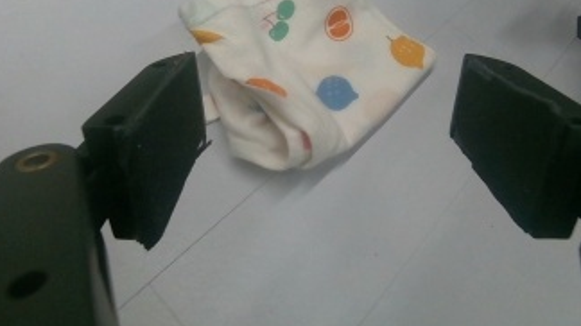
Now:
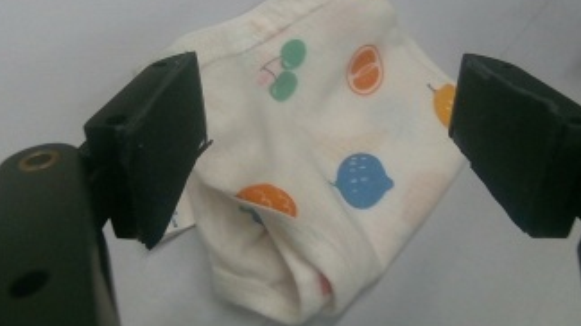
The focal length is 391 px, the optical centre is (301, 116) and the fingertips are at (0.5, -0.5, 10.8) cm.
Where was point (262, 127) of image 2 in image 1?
[264, 51]
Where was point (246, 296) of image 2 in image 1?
[252, 154]
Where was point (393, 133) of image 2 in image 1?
[359, 65]
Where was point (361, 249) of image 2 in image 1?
[332, 127]
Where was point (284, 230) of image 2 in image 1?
[277, 105]
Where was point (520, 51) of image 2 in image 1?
[463, 18]
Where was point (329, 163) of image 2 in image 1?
[311, 81]
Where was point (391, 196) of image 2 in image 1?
[357, 103]
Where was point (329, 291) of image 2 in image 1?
[308, 145]
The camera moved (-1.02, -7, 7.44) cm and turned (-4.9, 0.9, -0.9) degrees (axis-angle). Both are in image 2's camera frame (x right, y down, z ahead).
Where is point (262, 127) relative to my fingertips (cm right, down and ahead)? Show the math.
In image 1: (264, 51)
Lens distortion: small
Corrected for the turn = (264, 51) rotated by (4.9, -0.9, 0.9) degrees = (258, 15)
Parallax in y = 15 - 127 = -112 px
Pixels from centre = 15 - 116 = -101 px
Depth = (focal length * move down - pixels from centre * move ahead) / parallax = (391 * (-7) - (-101) * 7.44) / (-112) = (-2737 - (-751.44)) / (-112) = -1985.56 / (-112) = 17.7 cm
Right of the camera = (x - centre x) * depth / focal length = (262 - 301) * 17.7 / 391 = -1.8 cm
Down from the camera = (y - centre y) * depth / focal length = (127 - 116) * 17.7 / 391 = 0.5 cm
Offset = (right, down, depth) - fingertips = (-1.8, 0.5, 17.7) - (0.5, -0.5, 10.8) = (-2.3, 1.0, 6.9) cm
If I closed now, would that point be between the fingertips? no
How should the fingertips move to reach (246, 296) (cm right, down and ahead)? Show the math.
In image 1: (252, 154)
Lens distortion: small
Corrected for the turn = (252, 154) rotated by (4.9, -0.9, 0.9) degrees = (246, 120)
Parallax in y = 120 - 296 = -176 px
Pixels from centre = 120 - 116 = 4 px
Depth = (focal length * move down - pixels from centre * move ahead) / parallax = (391 * (-7) - 4 * 7.44) / (-176) = (-2737 - 29.76) / (-176) = -2766.76 / (-176) = 15.7 cm
Right of the camera = (x - centre x) * depth / focal length = (246 - 301) * 15.7 / 391 = -2.2 cm
Down from the camera = (y - centre y) * depth / focal length = (296 - 116) * 15.7 / 391 = 7.2 cm
Offset = (right, down, depth) - fingertips = (-2.2, 7.2, 15.7) - (0.5, -0.5, 10.8) = (-2.7, 7.7, 4.9) cm
If I closed now, would that point be between the fingertips? no
